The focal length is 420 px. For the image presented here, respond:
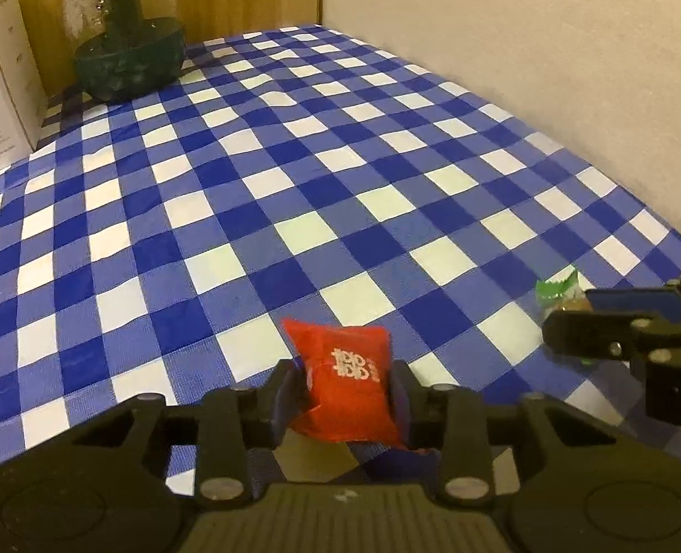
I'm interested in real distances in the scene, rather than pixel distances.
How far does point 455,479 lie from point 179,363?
0.146 m

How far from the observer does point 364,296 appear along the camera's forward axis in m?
0.205

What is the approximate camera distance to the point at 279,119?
0.324m

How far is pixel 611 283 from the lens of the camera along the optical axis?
8.34 inches

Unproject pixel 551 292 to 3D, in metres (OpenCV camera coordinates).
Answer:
(0.091, 0.007, 0.164)

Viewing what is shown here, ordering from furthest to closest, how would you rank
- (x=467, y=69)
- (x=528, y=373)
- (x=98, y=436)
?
(x=467, y=69) → (x=528, y=373) → (x=98, y=436)

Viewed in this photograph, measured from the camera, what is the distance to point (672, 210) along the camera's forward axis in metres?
0.247

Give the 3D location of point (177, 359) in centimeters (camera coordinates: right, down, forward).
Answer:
(-7.4, 3.8, 17.8)

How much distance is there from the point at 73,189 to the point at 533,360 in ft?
1.056

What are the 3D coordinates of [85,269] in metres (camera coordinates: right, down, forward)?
(-0.149, -0.004, 0.212)

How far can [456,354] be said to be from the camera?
183 millimetres

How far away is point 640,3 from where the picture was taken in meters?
0.192

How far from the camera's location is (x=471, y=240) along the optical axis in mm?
233

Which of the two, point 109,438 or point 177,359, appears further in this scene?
point 177,359

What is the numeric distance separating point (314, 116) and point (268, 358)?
223 millimetres

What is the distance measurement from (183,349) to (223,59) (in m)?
0.378

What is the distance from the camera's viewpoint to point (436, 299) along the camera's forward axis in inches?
8.04

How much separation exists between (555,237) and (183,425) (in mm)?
234

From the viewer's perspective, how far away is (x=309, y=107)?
0.339 meters

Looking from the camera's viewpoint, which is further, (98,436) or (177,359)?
(177,359)

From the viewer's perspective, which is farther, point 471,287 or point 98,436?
point 471,287

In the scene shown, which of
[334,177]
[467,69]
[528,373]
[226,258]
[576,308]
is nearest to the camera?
[576,308]

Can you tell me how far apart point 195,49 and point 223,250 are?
0.375 m
